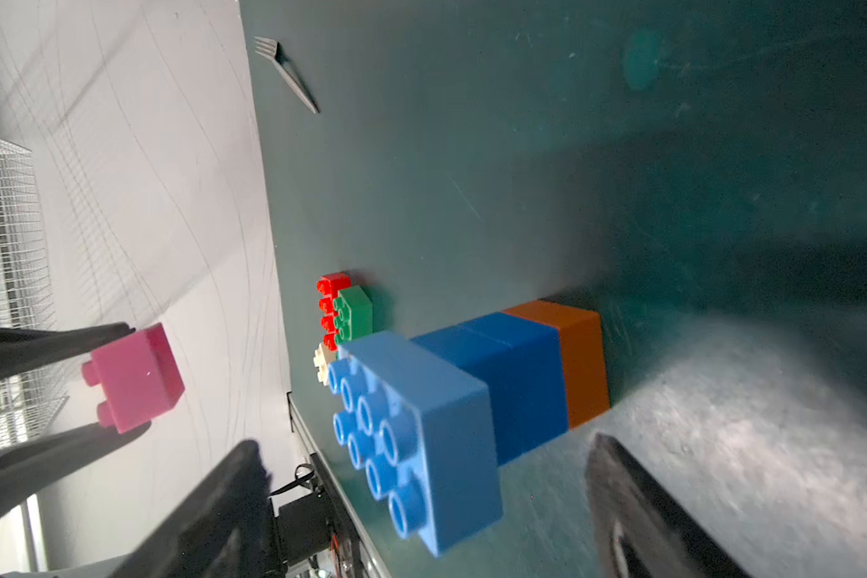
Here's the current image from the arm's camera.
1. Tell me the distance from the viewpoint to the light blue long brick located at 415,436. No need to be exact. Spell it out.
nine centimetres
2. Is the pointing axis of your fingers within 2 centimetres of the light blue long brick located at 415,436?
yes
